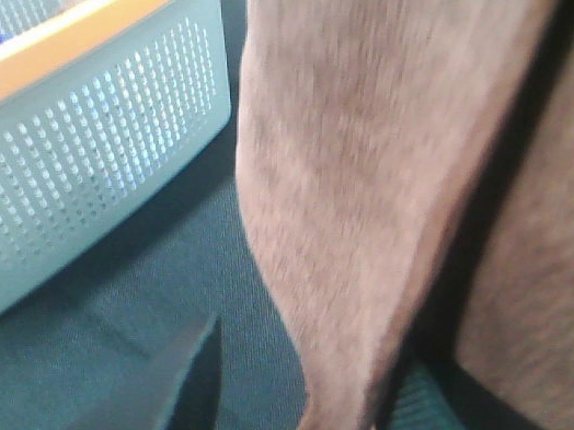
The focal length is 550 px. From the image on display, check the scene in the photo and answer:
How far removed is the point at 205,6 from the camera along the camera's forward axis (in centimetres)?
41.2

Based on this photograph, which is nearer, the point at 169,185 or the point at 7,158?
the point at 7,158

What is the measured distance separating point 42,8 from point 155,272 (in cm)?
32.9

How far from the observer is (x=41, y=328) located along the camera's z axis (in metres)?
0.387

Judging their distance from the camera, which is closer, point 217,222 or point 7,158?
point 7,158

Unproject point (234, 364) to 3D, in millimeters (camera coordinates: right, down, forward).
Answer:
(-34, 98, 362)

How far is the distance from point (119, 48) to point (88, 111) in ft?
0.149

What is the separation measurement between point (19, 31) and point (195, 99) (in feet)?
0.781

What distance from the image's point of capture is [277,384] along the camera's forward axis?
0.353 metres

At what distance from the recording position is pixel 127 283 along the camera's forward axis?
16.20 inches

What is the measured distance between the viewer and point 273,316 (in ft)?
1.271

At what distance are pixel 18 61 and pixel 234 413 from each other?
23.7 centimetres

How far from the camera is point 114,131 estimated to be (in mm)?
388

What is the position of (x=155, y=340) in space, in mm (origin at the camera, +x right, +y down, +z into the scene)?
(-90, 86, 377)

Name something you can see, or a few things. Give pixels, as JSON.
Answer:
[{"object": "towel", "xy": [383, 185]}]

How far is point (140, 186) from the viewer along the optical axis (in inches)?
17.29

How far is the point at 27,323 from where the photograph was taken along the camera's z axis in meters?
0.390
